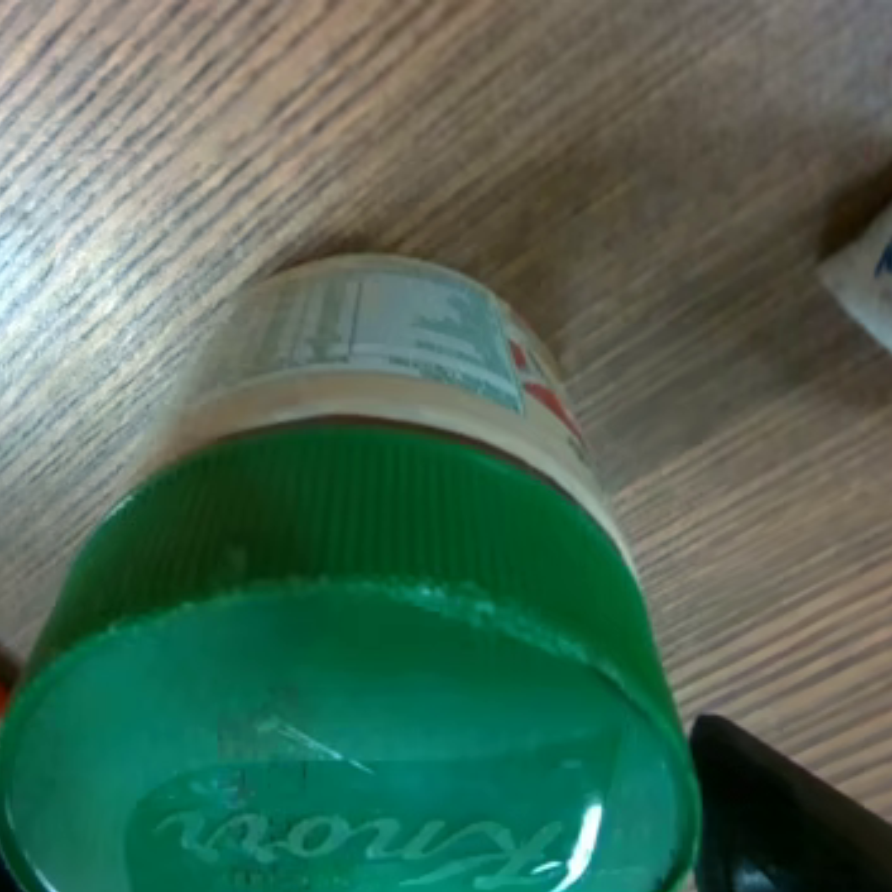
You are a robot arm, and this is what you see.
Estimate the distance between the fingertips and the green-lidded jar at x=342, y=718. 0.033 m
